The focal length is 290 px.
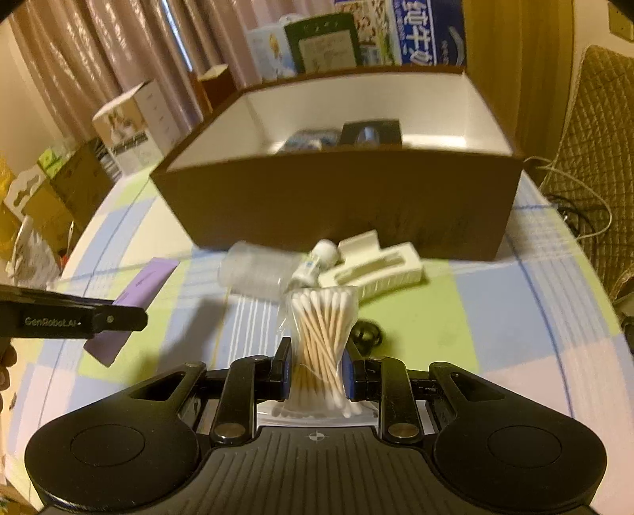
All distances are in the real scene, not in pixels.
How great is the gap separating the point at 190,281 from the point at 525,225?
385mm

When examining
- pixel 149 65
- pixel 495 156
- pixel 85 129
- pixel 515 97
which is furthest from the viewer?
pixel 85 129

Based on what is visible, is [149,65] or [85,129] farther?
[85,129]

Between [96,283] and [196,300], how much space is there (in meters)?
0.225

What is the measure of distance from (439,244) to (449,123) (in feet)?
0.793

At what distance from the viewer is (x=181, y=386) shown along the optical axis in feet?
0.240

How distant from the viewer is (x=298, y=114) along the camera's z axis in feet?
1.365

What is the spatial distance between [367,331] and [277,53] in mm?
486

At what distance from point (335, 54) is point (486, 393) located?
0.513m

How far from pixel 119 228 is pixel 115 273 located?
12.3 cm

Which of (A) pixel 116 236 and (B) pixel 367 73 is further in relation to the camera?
(A) pixel 116 236

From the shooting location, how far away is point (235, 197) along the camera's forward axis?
0.262m

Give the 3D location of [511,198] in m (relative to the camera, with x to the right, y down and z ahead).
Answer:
(0.148, -0.058, 0.185)

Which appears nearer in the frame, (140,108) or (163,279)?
(163,279)

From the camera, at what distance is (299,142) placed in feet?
1.319

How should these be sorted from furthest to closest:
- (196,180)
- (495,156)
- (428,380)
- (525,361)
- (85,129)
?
(85,129) → (196,180) → (525,361) → (495,156) → (428,380)

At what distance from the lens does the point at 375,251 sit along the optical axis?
255mm

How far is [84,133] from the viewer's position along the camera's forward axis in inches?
50.88

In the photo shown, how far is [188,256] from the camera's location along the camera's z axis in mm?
353

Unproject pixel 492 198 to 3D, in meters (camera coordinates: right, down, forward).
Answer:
(0.134, -0.058, 0.192)

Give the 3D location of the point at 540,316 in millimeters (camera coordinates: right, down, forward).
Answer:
(194, 37, 201)

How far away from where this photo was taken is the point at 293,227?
10.94 inches

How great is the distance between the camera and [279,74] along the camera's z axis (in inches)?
18.26
